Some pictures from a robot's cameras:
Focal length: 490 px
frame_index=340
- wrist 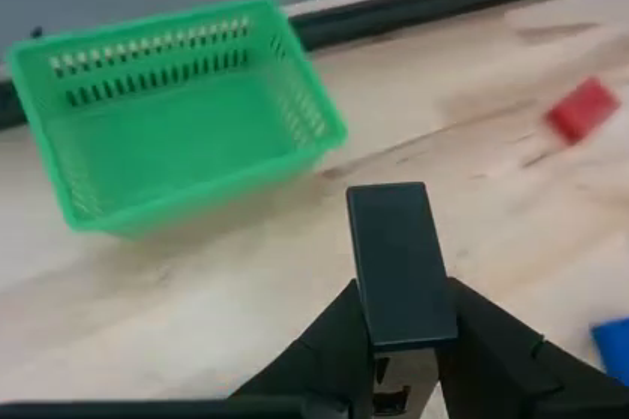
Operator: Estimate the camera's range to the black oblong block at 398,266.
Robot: 0.090 m
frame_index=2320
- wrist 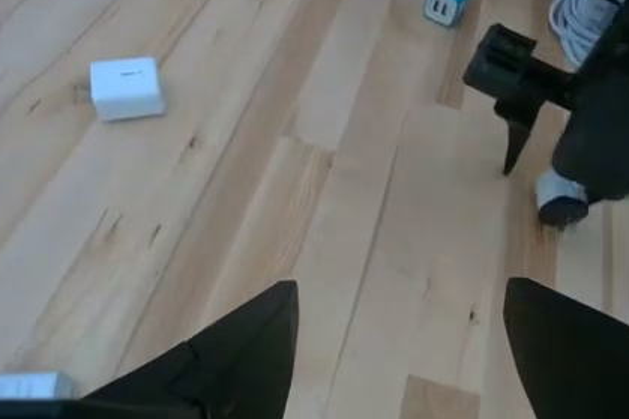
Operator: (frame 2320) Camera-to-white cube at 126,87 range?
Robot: 0.342 m
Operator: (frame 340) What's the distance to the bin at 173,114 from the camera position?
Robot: 0.321 m
